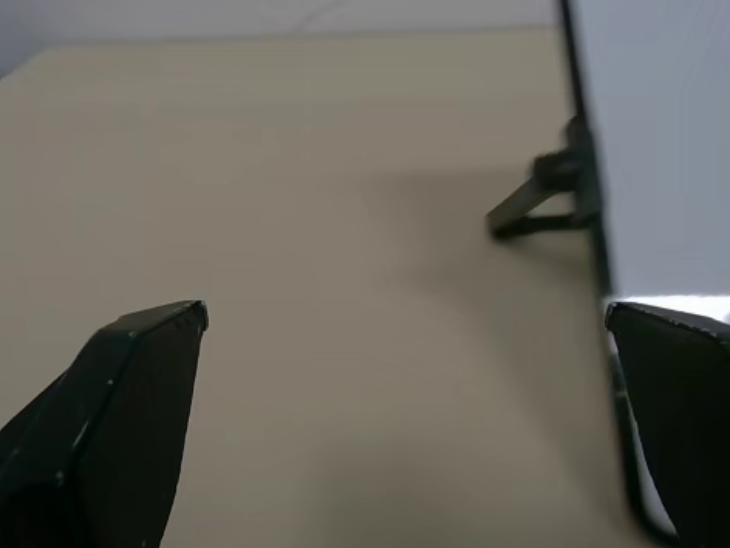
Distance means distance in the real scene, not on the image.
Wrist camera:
The estimated distance from point [689, 0] to point [95, 356] is 8.5 inches.
The distance from point [585, 76] to point [569, 27] is 0.9 inches.
Point [121, 353] is at a depth of 2.8 inches.
The distance separating point [189, 352] and point [602, 505] is roughly 5.8 inches.
Seen from the camera, point [569, 27] lies at a depth of 8.3 inches.
Measured from the camera, point [602, 505] is 7.3 inches away.
Between point [585, 76] and point [189, 352], the one more in the foreground is point [189, 352].
Between point [95, 356] and point [689, 0], the object deeper in the scene is point [689, 0].
